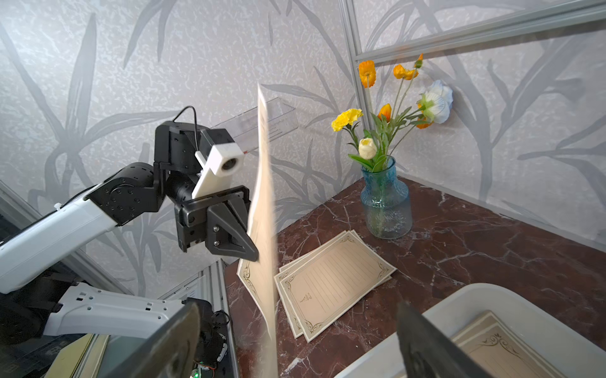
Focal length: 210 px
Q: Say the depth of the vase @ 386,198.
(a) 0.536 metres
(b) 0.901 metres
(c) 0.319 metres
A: (a)
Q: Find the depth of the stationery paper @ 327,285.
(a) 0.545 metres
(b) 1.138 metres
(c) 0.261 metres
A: (a)
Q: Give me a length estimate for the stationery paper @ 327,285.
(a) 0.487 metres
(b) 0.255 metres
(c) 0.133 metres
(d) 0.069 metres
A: (b)
